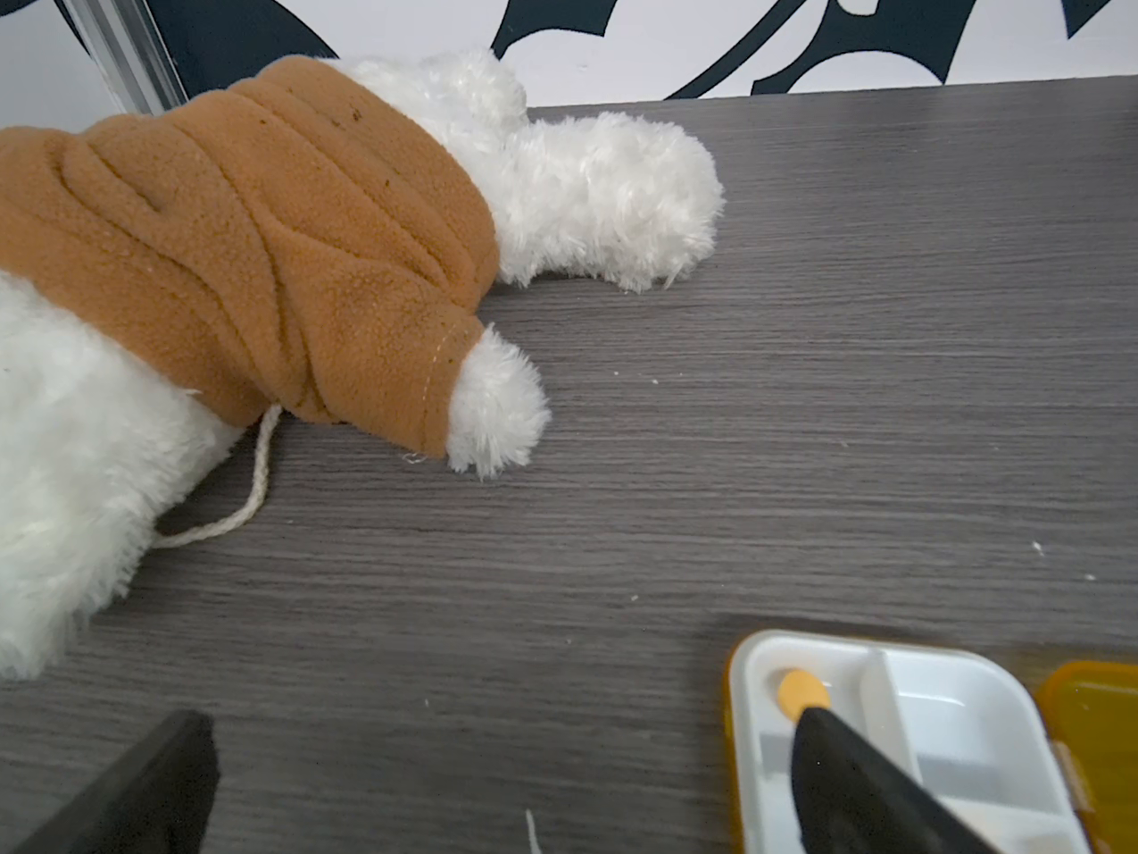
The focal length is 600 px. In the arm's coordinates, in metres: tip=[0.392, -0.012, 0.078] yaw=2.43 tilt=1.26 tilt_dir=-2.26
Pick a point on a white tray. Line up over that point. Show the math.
White tray: at (950, 716)
Going straight down, the gripper lands at: (509, 847)
Gap right in the picture ≈ 0.104 m
Gap up in the picture ≈ 0.019 m
Picture right, in the arm's axes = (cos(yaw), sin(yaw)) = (cos(2.43), sin(2.43)) = (-0.757, 0.653)
Picture up, in the arm's axes = (-sin(yaw), cos(yaw)) = (-0.653, -0.757)
Move = gap right × picture right + gap up × picture up = 0.104 × (-0.757, 0.653) + 0.019 × (-0.653, -0.757) = (-0.091, 0.054) m
Target = tip + move = (0.392, -0.012) + (-0.091, 0.054) = (0.301, 0.042) m
Distance to move = √((-0.091)² + 0.054²) = 0.106 m
Lined up before the move (within 0.02 m)? 0.106 ≥ 0.02, so no
